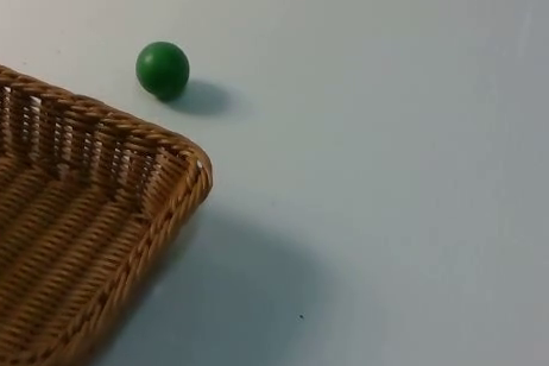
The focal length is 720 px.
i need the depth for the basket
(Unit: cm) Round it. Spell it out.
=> Forty-nine centimetres.
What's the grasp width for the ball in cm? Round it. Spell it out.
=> Four centimetres.
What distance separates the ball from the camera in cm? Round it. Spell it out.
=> Fifty-seven centimetres.
